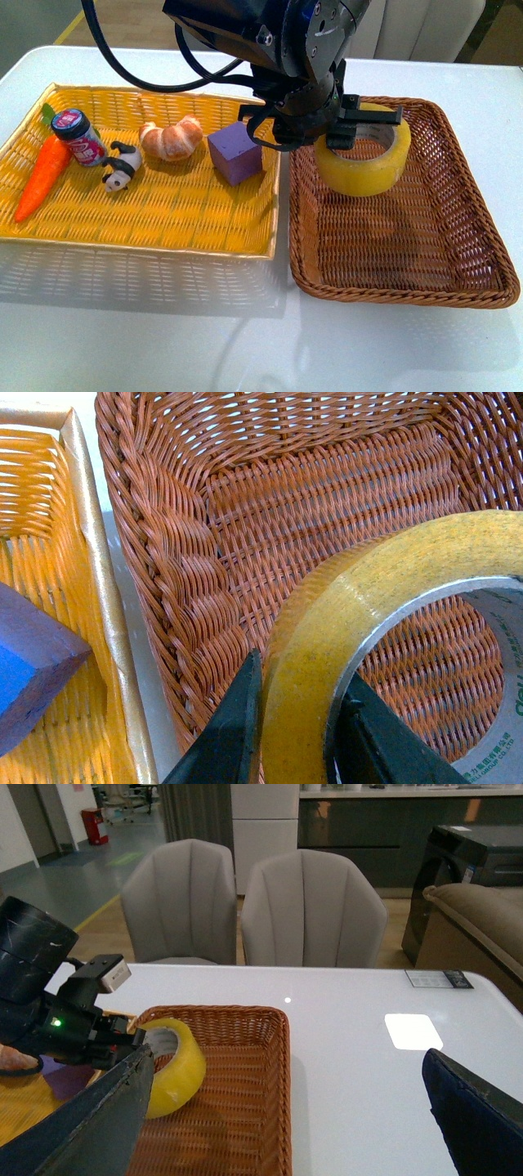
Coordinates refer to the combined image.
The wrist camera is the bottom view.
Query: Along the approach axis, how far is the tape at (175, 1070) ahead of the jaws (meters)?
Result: 0.193 meters.
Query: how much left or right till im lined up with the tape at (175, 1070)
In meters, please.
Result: 0.105 meters left.
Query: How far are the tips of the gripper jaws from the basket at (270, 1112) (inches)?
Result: 14.0 inches.
